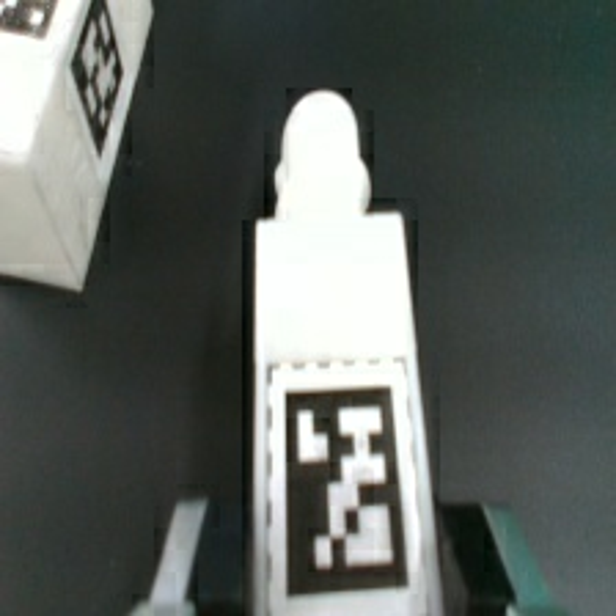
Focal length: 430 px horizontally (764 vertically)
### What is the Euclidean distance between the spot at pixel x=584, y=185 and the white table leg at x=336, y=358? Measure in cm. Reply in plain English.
~10.2 cm

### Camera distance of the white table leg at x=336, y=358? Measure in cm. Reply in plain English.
Around 8.2 cm.

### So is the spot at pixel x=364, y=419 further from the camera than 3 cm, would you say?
yes

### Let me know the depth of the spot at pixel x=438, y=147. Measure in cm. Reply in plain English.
13.9 cm from the camera.

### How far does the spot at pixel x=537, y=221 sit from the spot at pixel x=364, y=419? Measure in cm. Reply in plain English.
Straight line: 8.4 cm.

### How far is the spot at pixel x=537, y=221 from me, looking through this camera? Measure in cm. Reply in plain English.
The depth is 13.3 cm.

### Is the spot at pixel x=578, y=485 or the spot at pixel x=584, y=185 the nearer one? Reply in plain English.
It looks like the spot at pixel x=578, y=485 is nearer.

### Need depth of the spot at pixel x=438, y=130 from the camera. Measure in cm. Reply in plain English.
14.1 cm, roughly.

